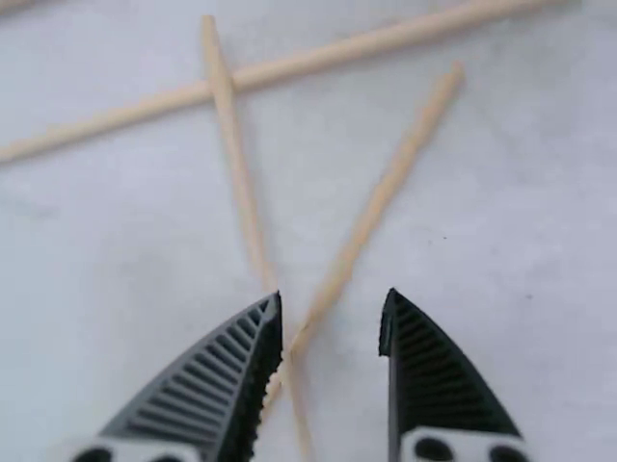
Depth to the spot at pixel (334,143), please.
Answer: From the lens, the spot at pixel (334,143) is about 0.151 meters away.
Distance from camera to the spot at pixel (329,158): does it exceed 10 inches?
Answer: No
